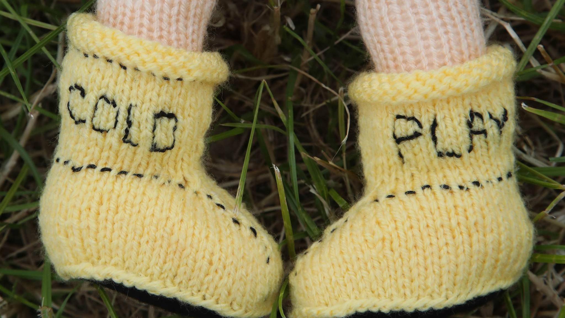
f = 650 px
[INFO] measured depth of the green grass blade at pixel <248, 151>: 22.9 cm
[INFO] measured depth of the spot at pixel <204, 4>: 21.5 cm
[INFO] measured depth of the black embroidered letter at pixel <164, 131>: 21.0 cm
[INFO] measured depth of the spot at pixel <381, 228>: 20.9 cm
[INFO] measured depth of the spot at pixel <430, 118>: 20.5 cm
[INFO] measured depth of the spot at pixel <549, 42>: 28.3 cm
